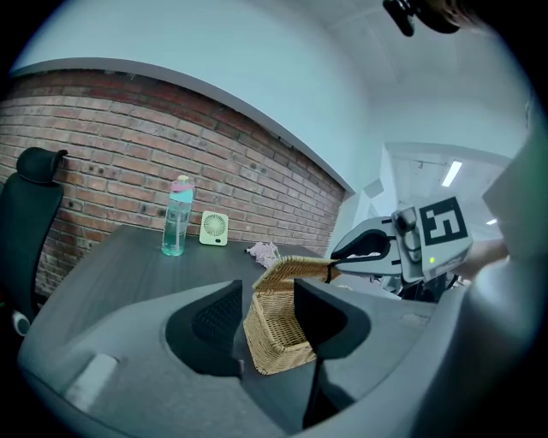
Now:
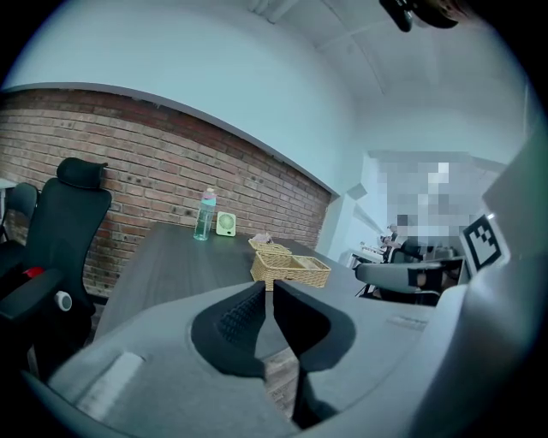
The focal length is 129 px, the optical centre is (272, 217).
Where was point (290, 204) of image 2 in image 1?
[300, 201]
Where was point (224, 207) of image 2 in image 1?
[212, 205]
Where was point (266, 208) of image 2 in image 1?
[270, 206]
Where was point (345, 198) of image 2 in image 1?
[361, 196]
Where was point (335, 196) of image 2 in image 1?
[349, 193]
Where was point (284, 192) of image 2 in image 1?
[293, 187]
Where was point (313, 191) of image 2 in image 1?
[326, 186]
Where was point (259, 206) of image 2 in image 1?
[261, 204]
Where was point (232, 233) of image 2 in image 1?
[222, 242]
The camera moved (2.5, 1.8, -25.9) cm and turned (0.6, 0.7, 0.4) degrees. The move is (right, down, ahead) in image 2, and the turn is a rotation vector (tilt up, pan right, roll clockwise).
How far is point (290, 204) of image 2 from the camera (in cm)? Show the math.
Same point in image 1: (300, 201)
Lens distortion: small
With the camera's turn undone = (300, 201) rotated by (-0.6, -0.7, -0.4) degrees = (298, 202)
Shift in x = 298 - 290 = 8 px, too small to triangulate
Estimated depth ≈ 124.7 cm
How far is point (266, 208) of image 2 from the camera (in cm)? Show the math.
Same point in image 1: (270, 206)
Lens distortion: small
With the camera's turn undone = (270, 206) rotated by (-0.6, -0.7, -0.4) degrees = (268, 207)
Shift in x = 268 - 266 = 2 px, too small to triangulate
Estimated depth ≈ 109.6 cm
